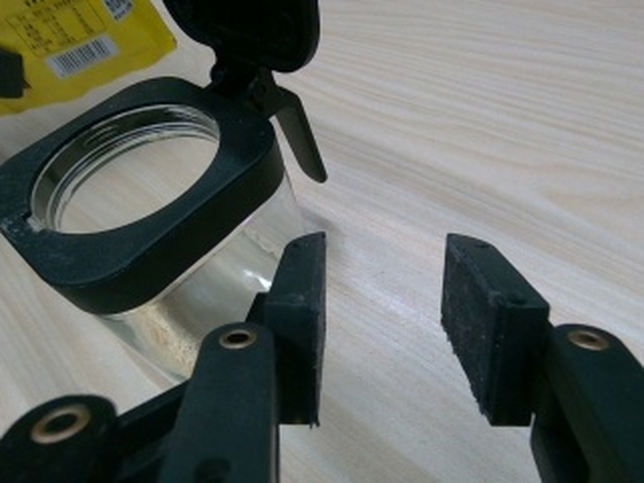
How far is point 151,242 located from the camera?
10.9 cm

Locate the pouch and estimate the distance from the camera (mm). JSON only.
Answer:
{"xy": [51, 45], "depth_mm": 227}

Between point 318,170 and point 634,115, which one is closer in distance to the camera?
point 318,170

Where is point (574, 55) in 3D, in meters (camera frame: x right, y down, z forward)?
(0.160, -0.118, 0.266)

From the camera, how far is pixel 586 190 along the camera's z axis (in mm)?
198

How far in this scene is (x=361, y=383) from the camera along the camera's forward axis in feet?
0.53

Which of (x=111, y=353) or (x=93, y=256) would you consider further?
(x=111, y=353)

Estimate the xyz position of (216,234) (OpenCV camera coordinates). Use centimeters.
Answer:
(-2.9, -0.2, 12.2)

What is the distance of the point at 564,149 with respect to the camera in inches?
8.54

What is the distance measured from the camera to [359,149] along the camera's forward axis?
0.796ft

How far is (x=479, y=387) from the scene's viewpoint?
0.259ft

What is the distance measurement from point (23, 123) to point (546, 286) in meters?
0.35

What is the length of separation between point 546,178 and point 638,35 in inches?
5.95

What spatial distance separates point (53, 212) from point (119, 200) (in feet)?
0.38

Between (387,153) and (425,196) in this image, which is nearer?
(425,196)

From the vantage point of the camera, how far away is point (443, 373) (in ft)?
0.52

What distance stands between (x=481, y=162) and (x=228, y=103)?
13.7cm

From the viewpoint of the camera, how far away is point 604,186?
19.8 centimetres
